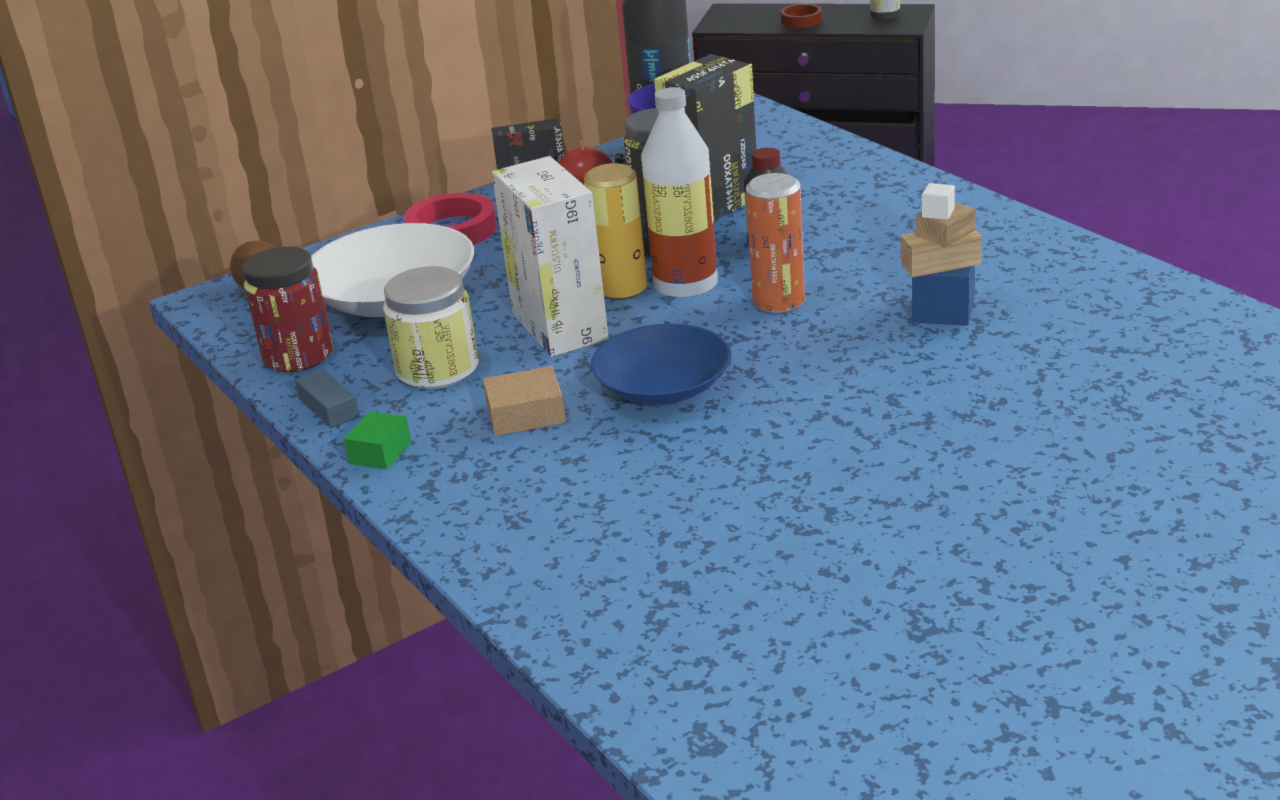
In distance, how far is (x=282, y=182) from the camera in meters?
2.230

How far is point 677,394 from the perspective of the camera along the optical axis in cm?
150.0

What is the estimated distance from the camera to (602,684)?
3.986ft

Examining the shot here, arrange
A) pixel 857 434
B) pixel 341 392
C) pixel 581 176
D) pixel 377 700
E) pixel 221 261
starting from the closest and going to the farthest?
pixel 857 434, pixel 341 392, pixel 581 176, pixel 221 261, pixel 377 700

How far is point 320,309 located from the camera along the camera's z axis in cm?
164.2

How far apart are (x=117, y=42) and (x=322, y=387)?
0.708 metres

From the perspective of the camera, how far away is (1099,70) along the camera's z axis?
422.0 cm

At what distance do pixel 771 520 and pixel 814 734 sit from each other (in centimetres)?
25.7

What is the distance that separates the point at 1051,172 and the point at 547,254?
2.633 meters

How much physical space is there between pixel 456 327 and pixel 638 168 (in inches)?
11.68

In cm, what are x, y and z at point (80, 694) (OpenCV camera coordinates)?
(-88.4, 46.5, 261.9)

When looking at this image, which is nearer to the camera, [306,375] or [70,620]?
[306,375]

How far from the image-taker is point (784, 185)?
161.1cm

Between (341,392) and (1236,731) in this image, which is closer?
(1236,731)

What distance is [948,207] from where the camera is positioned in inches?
61.65

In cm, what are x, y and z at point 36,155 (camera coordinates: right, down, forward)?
(-73.8, -29.9, 202.8)

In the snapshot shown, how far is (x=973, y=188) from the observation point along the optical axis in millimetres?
1880
